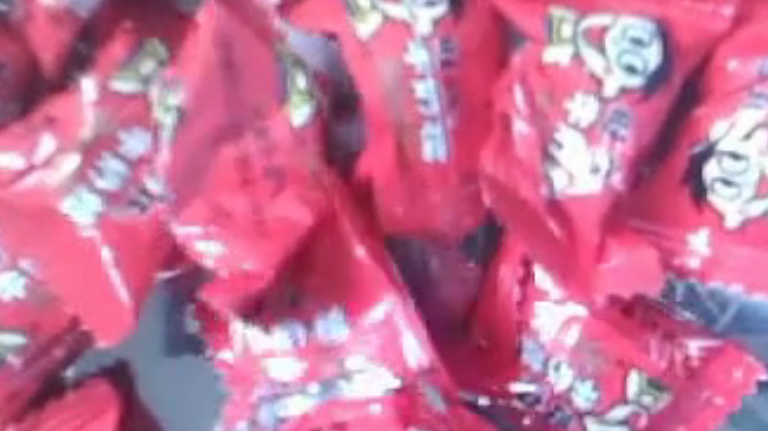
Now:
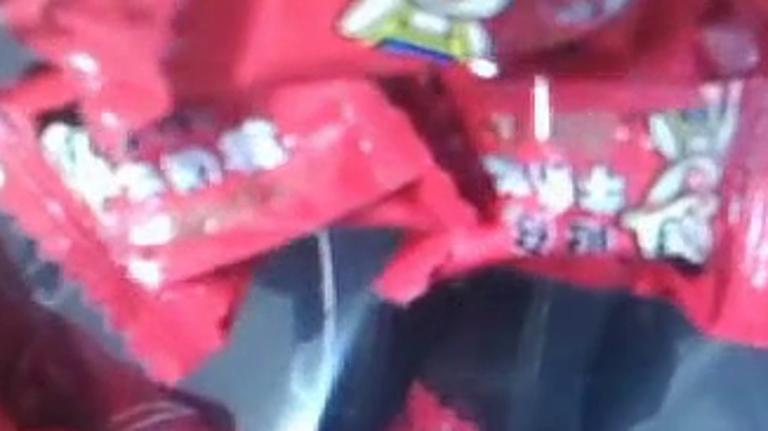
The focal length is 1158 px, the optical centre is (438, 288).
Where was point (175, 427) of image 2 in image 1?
out of view
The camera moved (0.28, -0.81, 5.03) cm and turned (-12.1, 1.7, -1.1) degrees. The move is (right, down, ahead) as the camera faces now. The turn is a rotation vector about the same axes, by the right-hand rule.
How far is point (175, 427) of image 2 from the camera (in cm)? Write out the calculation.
In image 1: out of view, so can't triangulate
Depth by eye ~ 12.4 cm
